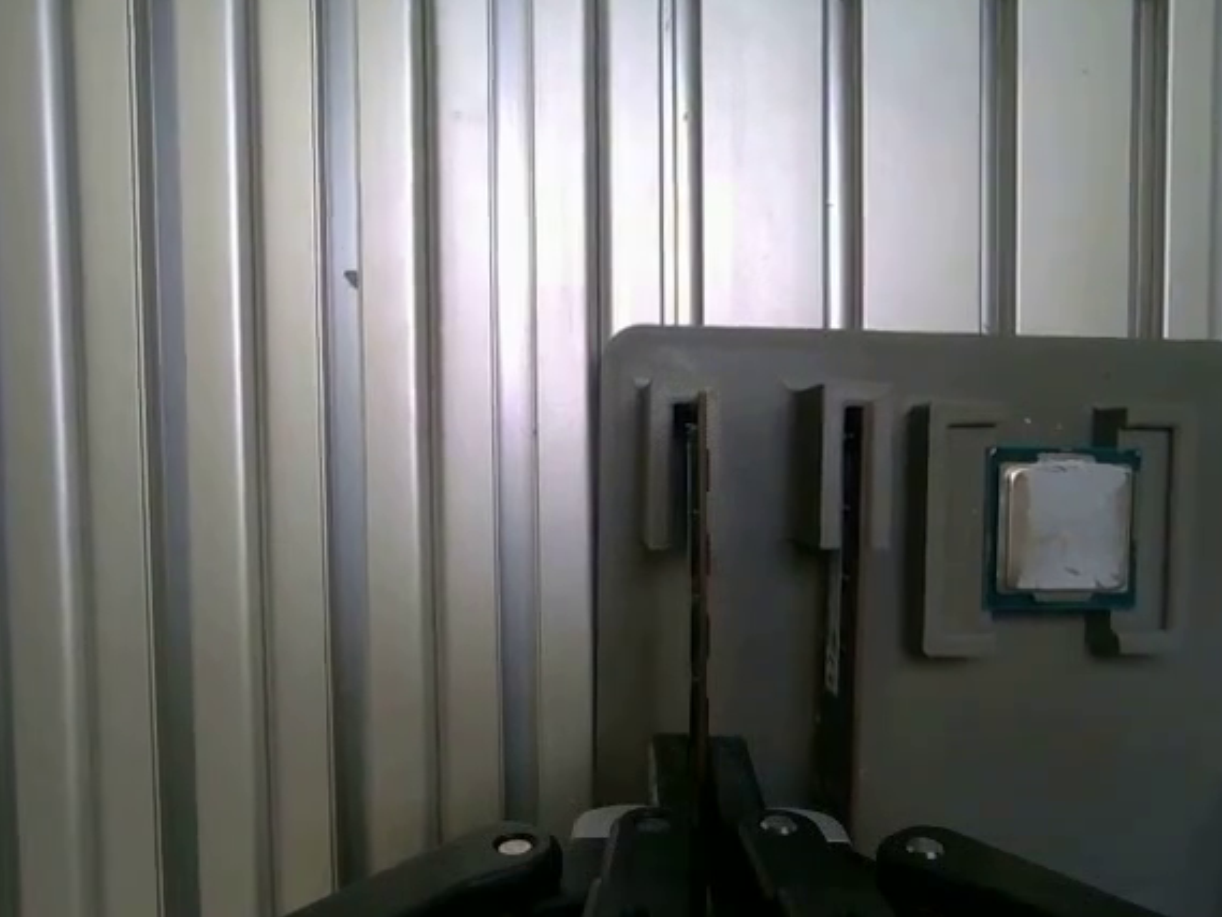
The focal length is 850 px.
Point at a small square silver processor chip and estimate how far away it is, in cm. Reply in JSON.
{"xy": [1062, 503], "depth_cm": 18.9}
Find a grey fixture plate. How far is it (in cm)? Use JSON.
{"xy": [1092, 761], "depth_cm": 20.6}
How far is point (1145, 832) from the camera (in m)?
0.208
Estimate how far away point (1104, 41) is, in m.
0.206
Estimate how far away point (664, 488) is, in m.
0.186
